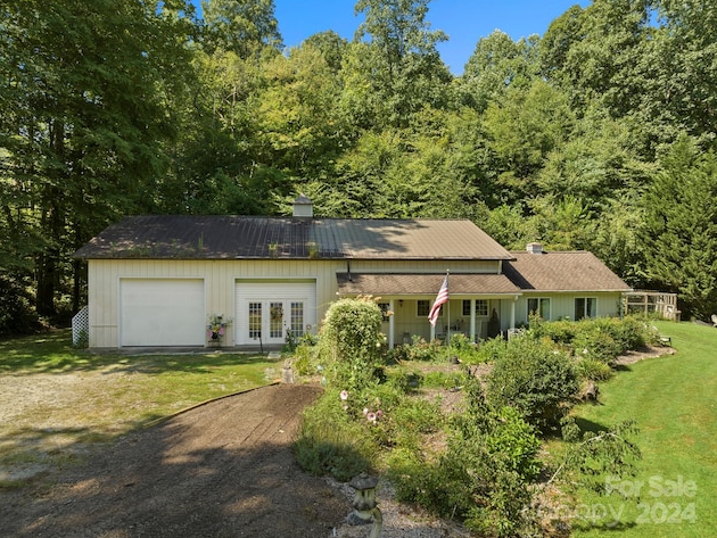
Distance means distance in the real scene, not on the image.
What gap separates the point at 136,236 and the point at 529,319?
15.4m

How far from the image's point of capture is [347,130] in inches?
1210

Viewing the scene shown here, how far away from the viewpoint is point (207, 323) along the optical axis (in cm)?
1476

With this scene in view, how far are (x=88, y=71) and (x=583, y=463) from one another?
20257 mm

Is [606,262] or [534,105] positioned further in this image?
[534,105]

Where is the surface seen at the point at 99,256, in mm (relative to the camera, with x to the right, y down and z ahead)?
(-8697, -422, 14008)

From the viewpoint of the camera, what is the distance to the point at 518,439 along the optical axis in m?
5.78

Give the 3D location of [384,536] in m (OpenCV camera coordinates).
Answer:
(0.29, 3.00, 4.67)

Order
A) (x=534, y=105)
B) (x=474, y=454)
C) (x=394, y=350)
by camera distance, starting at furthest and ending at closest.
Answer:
(x=534, y=105), (x=394, y=350), (x=474, y=454)

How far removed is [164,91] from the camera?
20.4 m

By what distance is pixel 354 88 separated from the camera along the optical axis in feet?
108

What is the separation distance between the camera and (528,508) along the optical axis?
499cm

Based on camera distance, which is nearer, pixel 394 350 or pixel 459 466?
pixel 459 466

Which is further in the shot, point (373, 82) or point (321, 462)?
point (373, 82)

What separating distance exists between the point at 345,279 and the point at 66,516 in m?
11.1

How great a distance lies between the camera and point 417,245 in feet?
55.1

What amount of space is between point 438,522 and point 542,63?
4830 centimetres

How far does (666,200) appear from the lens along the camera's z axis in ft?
76.5

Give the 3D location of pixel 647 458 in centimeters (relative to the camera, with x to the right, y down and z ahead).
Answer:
(522, 344, 753)

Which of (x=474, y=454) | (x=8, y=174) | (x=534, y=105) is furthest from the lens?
(x=534, y=105)

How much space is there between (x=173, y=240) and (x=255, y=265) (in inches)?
131

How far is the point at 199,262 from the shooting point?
14719 mm

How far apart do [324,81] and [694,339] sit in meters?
26.0
